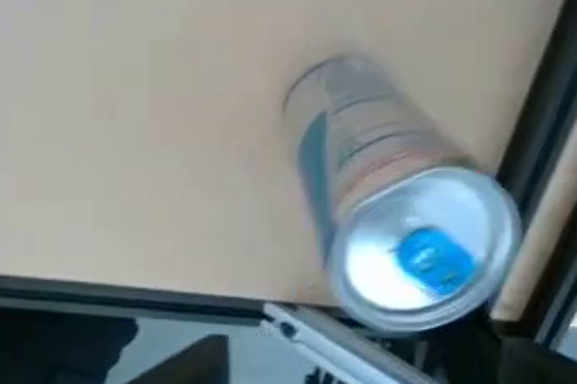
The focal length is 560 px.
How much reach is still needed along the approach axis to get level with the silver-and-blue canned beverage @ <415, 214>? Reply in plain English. 4.7 cm forward.
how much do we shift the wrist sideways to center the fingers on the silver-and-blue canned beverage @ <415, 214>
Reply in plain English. Something like 1.5 cm to the right.
